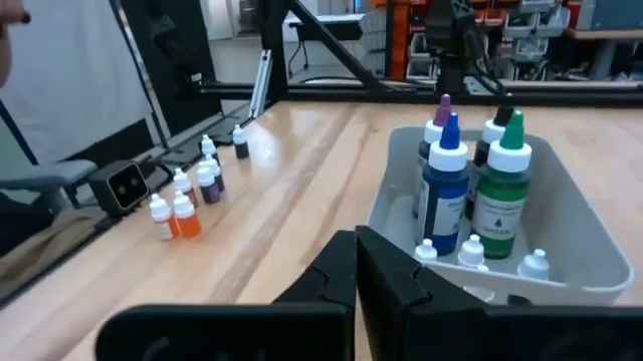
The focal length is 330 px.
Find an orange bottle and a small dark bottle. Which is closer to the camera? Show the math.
Orange bottle: at (188, 222), depth ≈ 32.1 cm
Small dark bottle: at (239, 140), depth ≈ 47.5 cm
Comparison: 32.1 < 47.5
Closer to the camera: orange bottle
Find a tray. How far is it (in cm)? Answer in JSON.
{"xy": [564, 230], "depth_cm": 22.3}
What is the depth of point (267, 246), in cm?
30.9
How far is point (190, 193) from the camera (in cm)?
36.8
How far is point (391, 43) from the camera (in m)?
2.369
